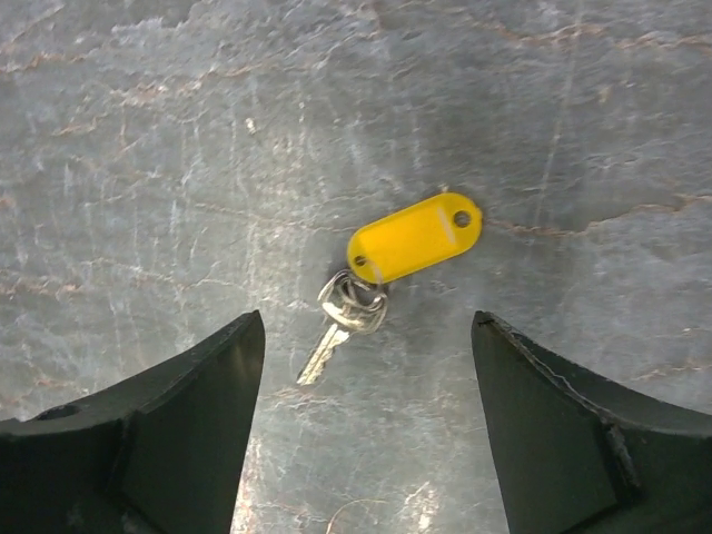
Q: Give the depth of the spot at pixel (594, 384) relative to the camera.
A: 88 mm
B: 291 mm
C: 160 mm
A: A: 88 mm
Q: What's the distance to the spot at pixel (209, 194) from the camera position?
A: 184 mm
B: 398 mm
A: A: 184 mm
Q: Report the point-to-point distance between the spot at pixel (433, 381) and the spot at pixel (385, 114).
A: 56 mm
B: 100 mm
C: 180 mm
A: B: 100 mm
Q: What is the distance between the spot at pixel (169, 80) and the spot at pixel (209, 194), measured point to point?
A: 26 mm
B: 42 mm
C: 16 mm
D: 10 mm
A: B: 42 mm
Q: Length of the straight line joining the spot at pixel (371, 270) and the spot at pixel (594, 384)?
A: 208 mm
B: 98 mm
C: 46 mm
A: B: 98 mm
